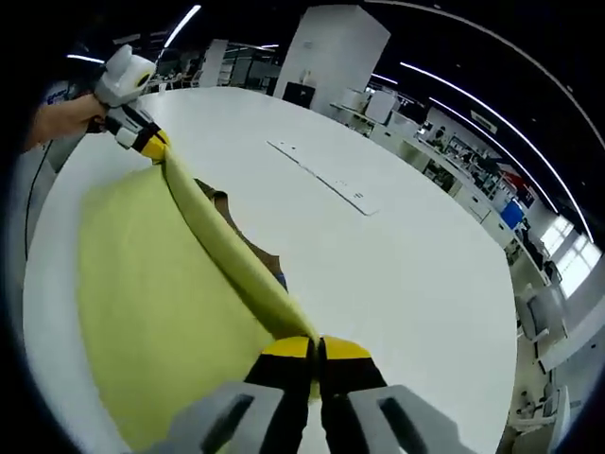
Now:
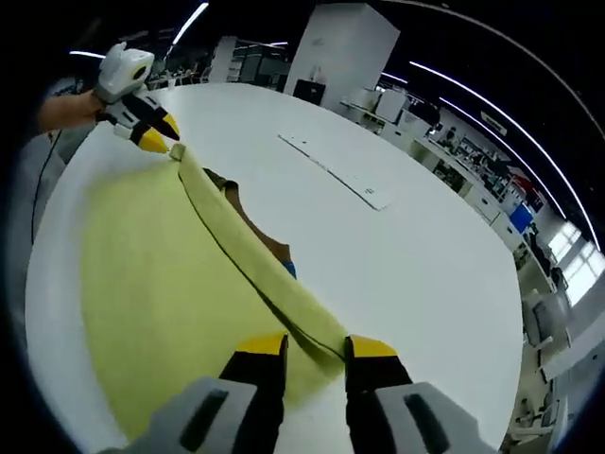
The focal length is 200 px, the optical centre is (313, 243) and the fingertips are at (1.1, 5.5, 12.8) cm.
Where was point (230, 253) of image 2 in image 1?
[220, 264]
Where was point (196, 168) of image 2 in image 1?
[187, 179]
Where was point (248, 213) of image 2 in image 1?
[237, 224]
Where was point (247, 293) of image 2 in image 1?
[236, 304]
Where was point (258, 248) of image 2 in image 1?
[249, 259]
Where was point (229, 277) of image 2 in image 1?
[219, 287]
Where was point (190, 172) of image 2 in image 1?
[181, 183]
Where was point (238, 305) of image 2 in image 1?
[228, 318]
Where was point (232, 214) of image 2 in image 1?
[222, 225]
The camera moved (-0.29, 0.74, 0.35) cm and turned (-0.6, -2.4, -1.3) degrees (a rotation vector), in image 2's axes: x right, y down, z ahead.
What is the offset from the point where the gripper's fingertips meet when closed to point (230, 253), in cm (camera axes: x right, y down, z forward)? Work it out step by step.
Same point in image 1: (220, 264)
Lens distortion: small
Corrected for the turn = (220, 264) rotated by (0.6, 2.4, 1.3) degrees = (230, 260)
Disparity in y = 260 - 253 = 7 px, too small to triangulate
Depth by eye ≈ 16.5 cm
Right of the camera ≈ -7.3 cm
Down from the camera ≈ 0.9 cm
From the fingertips = (right, down, depth) - fingertips = (-7.3, 0.9, 16.5) - (1.1, 5.5, 12.8) = (-8.4, -4.6, 3.7) cm
Would the fingertips close on that exact spot? no
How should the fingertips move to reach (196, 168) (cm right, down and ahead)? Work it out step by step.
Same point in image 1: (187, 179)
Lens distortion: too large to triangulate
Depth by eye ≈ 20.9 cm
Right of the camera ≈ -14.8 cm
Down from the camera ≈ -9.5 cm
From the fingertips = (right, down, depth) - fingertips = (-14.8, -9.5, 20.9) - (1.1, 5.5, 12.8) = (-15.9, -15.0, 8.1) cm
Would the fingertips close on that exact spot? no
